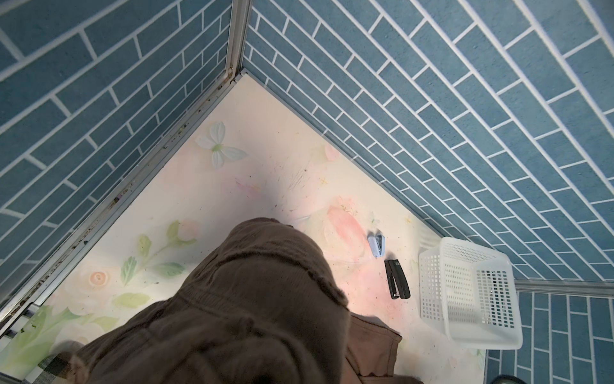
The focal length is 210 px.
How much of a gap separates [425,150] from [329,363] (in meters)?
0.59

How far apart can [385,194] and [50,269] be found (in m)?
0.82

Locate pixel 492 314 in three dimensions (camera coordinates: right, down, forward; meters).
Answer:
(0.652, 0.325, 0.716)

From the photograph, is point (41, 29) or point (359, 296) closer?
point (41, 29)

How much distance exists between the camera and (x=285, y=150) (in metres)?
0.59

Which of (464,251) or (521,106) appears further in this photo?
(464,251)

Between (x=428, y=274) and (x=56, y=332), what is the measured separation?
84.1 cm

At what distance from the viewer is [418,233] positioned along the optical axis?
732 mm

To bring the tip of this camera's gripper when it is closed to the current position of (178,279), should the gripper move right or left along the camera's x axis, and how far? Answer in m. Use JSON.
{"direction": "left", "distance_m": 0.238}

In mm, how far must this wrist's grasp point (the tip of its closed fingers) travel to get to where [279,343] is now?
18

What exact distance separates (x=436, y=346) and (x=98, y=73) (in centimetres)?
95.8

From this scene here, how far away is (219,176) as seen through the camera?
50.5cm

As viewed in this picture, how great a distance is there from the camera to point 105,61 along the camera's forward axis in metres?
0.28

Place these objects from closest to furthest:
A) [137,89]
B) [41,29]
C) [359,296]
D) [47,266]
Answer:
[41,29] < [137,89] < [47,266] < [359,296]

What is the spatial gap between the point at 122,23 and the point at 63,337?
45.0 centimetres

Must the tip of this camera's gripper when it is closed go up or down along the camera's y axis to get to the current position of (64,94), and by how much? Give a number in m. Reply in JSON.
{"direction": "up", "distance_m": 0.179}

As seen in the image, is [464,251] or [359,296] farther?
[464,251]

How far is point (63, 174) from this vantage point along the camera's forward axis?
317 millimetres

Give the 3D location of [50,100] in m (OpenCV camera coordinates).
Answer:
(-0.281, -0.117, 0.243)

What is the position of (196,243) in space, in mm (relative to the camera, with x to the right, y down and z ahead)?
(-217, 67, 455)

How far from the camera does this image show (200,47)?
448mm

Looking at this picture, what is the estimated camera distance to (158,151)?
509 mm

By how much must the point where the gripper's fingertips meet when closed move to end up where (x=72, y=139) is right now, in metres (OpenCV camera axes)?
(-0.311, -0.143, 0.202)

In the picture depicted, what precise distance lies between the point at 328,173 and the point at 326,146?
0.266 feet

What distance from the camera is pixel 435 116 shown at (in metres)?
0.48

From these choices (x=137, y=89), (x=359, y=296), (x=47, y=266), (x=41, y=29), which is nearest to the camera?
(x=41, y=29)

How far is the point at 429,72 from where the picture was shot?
1.392ft
